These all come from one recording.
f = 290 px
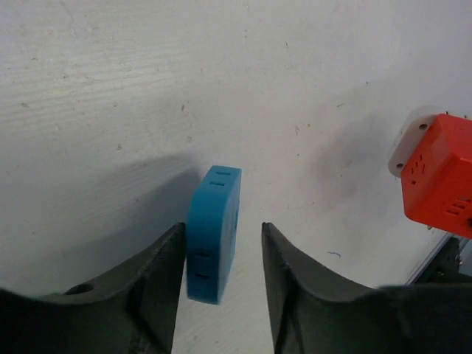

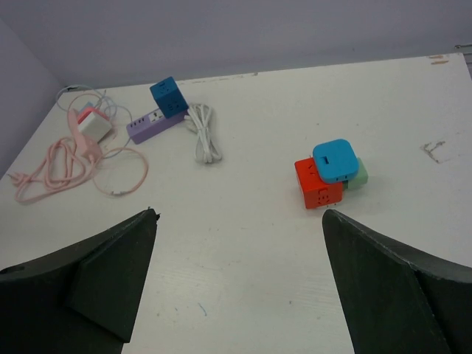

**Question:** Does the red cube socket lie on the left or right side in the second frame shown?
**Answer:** right

